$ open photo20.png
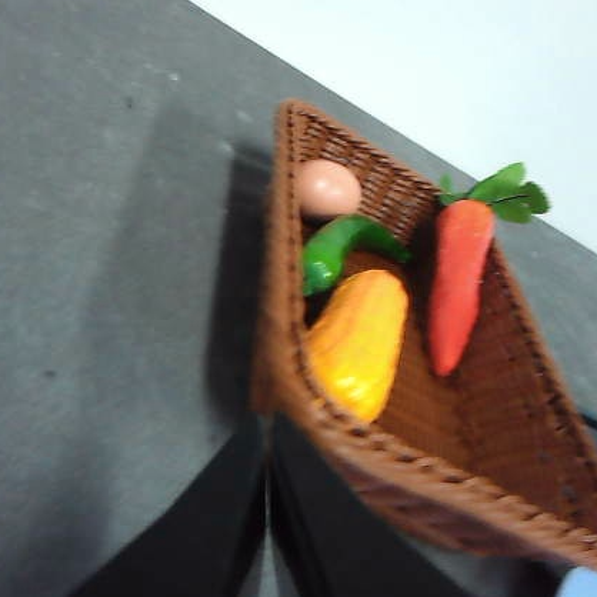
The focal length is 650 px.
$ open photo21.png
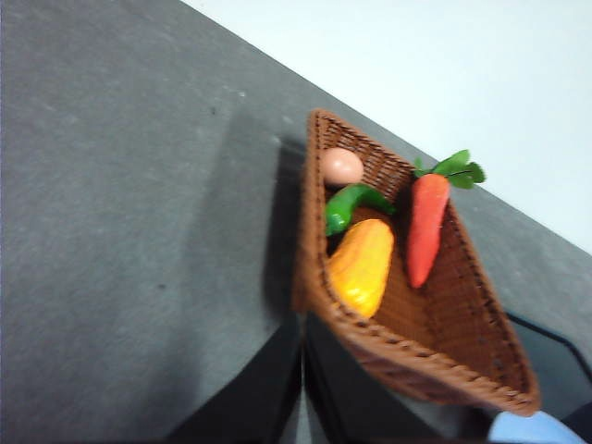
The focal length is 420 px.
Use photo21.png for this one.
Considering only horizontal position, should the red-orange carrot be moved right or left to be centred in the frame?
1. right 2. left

2

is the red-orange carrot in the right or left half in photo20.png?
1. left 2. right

2

